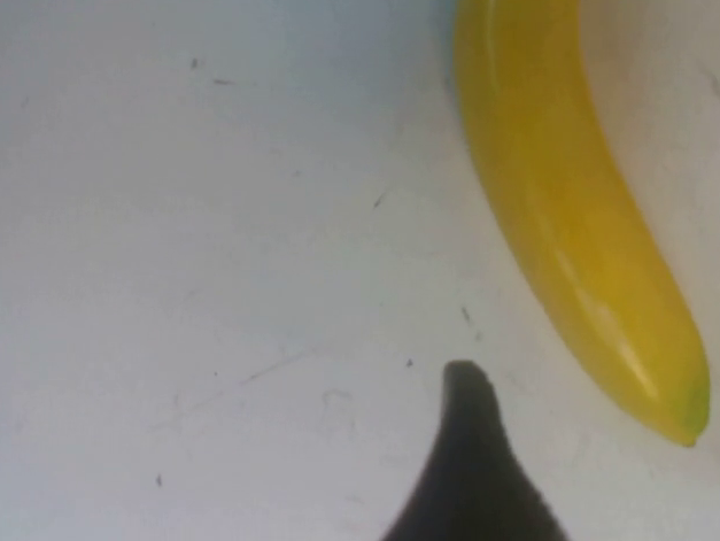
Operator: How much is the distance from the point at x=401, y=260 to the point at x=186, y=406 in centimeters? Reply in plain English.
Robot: Between the point at x=401, y=260 and the point at x=186, y=406, the distance is 8.9 cm.
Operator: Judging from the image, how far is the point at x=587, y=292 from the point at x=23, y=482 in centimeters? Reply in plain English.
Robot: distance from the point at x=587, y=292 to the point at x=23, y=482 is roughly 19.8 cm
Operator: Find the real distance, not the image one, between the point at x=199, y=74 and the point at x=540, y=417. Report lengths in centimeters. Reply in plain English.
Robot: The distance from the point at x=199, y=74 to the point at x=540, y=417 is 16.6 cm.
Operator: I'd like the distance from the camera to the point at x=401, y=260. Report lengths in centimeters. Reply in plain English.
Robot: The point at x=401, y=260 is at a depth of 23.7 cm.
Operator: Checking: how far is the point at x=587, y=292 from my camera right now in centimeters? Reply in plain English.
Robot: By my estimate, the point at x=587, y=292 is 20.6 cm from the camera.
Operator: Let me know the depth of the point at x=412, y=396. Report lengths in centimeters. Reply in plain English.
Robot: From the viewpoint of this photo, the point at x=412, y=396 is 23.5 cm away.
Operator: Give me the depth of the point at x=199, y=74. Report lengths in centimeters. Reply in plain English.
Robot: The point at x=199, y=74 is at a depth of 24.5 cm.
